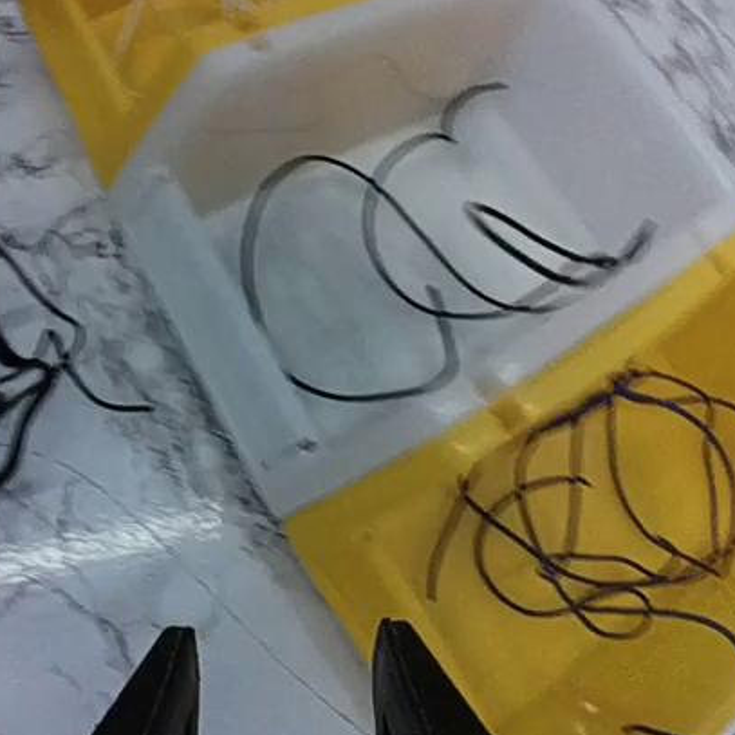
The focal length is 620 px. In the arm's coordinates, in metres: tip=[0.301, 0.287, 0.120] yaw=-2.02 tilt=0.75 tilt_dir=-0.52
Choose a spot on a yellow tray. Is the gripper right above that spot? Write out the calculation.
Yellow tray: pixel (555, 690)
Where the gripper would land: (264, 587)
Error right in the picture ≈ 0.104 m
Error up in the picture ≈ -0.047 m
Picture right, in the arm's axes = (cos(yaw), sin(yaw)) = (cos(-2.02), sin(-2.02)) = (-0.434, -0.901)
Picture up, in the arm's axes = (-sin(yaw), cos(yaw)) = (0.901, -0.434)
Move = error right × picture right + error up × picture up = 0.104 × (-0.434, -0.901) + (-0.047) × (0.901, -0.434) = (-0.087, -0.073) m
New position = tip + move = (0.301, 0.287) + (-0.087, -0.073) = (0.214, 0.214) m
Length of the move = √((-0.087)² + (-0.073)²) = 0.114 m
Lined up (within 0.02 m)? 0.114 ≥ 0.02, so no
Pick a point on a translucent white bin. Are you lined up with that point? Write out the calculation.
Translucent white bin: pixel (582, 152)
Where the gripper would land: (264, 587)
Error right in the picture ≈ 0.122 m
Error up in the picture ≈ 0.152 m
Picture right, in the arm's axes = (cos(yaw), sin(yaw)) = (cos(-2.02), sin(-2.02)) = (-0.434, -0.901)
Picture up, in the arm's axes = (-sin(yaw), cos(yaw)) = (0.901, -0.434)
Move = error right × picture right + error up × picture up = 0.122 × (-0.434, -0.901) + 0.152 × (0.901, -0.434) = (0.084, -0.176) m
New position = tip + move = (0.301, 0.287) + (0.084, -0.176) = (0.385, 0.111) m
Length of the move = √(0.084² + (-0.176)²) = 0.195 m
Lined up (within 0.02 m)? 0.195 ≥ 0.02, so no
